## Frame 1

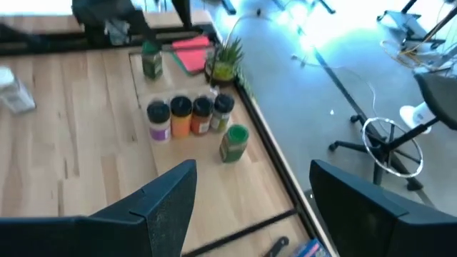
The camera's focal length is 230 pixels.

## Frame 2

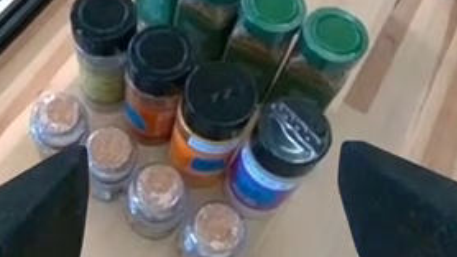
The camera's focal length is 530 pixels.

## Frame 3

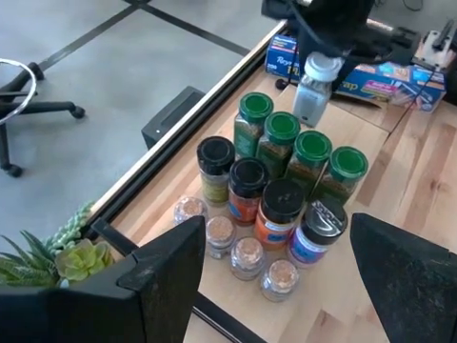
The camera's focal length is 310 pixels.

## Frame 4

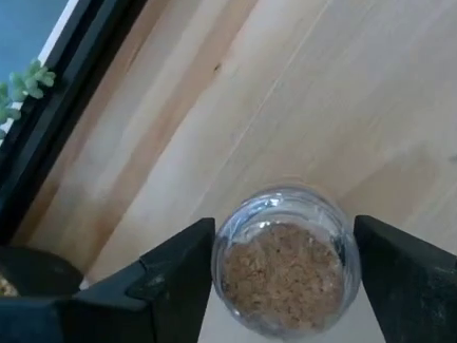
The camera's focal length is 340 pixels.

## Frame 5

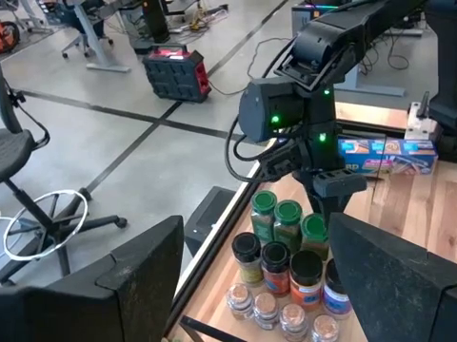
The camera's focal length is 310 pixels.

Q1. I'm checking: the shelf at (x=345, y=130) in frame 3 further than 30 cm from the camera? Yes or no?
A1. Yes.

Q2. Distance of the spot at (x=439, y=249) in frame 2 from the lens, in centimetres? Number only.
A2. 7.9

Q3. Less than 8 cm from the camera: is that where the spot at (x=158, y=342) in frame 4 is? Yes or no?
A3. Yes.

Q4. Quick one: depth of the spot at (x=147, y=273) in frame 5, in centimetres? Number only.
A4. 7.2

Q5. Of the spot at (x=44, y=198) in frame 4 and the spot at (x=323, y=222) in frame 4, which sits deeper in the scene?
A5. spot at (x=44, y=198) in frame 4

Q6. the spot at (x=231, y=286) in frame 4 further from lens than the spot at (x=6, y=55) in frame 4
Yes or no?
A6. No.

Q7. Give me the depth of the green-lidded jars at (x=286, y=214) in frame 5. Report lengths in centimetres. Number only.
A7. 49.2

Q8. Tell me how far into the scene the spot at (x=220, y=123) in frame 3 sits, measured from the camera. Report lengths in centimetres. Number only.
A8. 57.3

